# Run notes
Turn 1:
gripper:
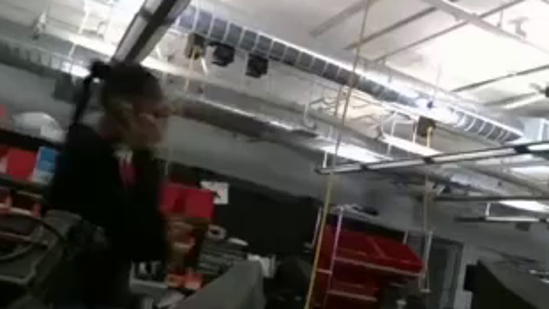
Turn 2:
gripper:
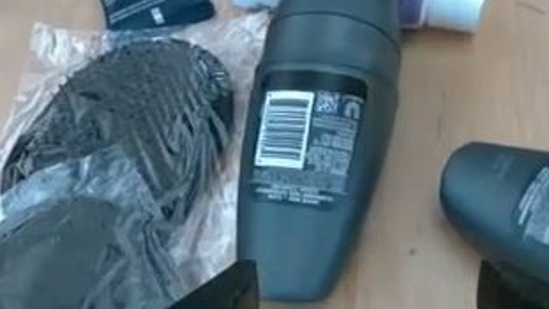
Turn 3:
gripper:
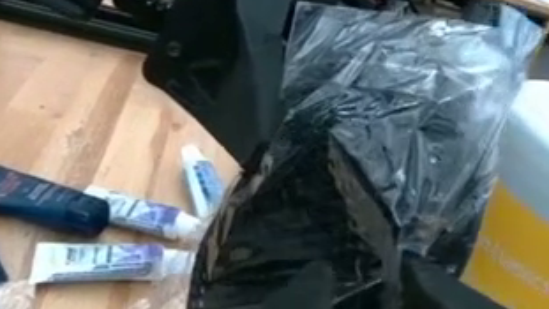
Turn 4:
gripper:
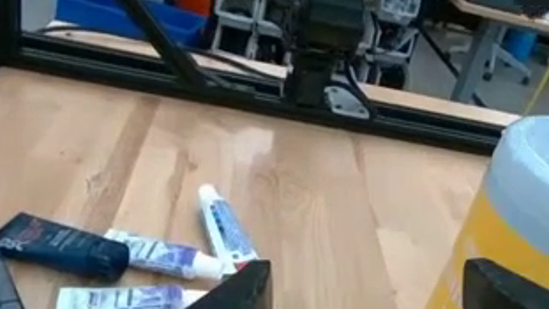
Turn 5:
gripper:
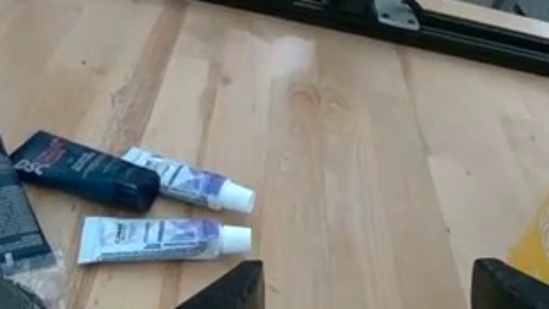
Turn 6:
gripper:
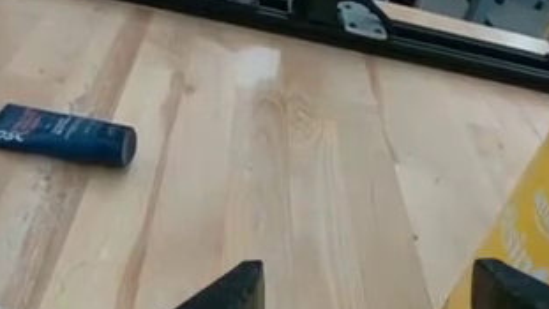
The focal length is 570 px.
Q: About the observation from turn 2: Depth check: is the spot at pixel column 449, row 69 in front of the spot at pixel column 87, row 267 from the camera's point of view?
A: no
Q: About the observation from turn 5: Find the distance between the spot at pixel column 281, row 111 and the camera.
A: Its depth is about 0.50 metres.
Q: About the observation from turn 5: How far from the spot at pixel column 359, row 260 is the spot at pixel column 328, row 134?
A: My estimate is 0.14 metres.
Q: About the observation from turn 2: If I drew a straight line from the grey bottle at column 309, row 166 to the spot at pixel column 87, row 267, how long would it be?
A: Roughly 0.07 metres.
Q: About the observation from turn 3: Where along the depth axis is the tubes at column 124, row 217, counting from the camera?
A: It's 0.41 metres away.
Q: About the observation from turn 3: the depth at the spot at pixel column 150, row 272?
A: Around 0.39 metres.
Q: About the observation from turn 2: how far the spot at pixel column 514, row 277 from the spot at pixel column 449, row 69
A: Around 0.13 metres, point to point.
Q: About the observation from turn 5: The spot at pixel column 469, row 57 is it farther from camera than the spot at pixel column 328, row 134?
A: yes
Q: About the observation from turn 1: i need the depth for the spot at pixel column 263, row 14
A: Somewhere near 3.86 metres.
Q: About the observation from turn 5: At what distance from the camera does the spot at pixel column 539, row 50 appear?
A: It's 0.70 metres away.
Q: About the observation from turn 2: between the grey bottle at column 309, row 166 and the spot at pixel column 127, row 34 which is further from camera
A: the spot at pixel column 127, row 34
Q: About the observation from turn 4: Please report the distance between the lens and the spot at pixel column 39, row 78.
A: I'd estimate 0.68 metres.
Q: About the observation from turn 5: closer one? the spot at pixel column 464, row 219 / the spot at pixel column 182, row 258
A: The spot at pixel column 182, row 258, it seems.
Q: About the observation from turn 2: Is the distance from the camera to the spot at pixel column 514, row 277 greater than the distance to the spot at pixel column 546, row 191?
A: no
